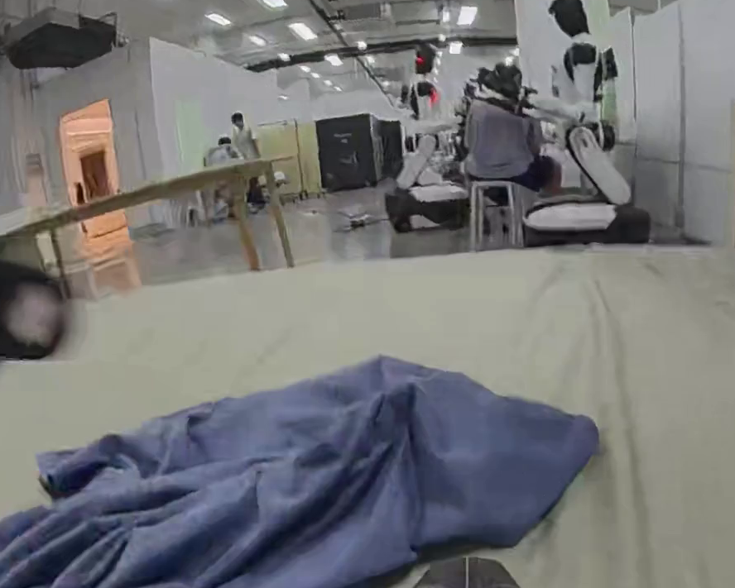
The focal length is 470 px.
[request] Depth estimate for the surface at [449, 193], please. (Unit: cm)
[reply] 368.3 centimetres
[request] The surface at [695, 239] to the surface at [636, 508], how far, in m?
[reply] 3.189 metres
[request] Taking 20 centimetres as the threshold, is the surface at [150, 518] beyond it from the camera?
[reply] yes
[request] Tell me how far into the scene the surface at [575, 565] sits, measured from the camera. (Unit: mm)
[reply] 229 millimetres
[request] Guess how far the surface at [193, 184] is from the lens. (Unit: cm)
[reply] 188.7 centimetres
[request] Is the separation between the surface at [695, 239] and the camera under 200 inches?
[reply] yes
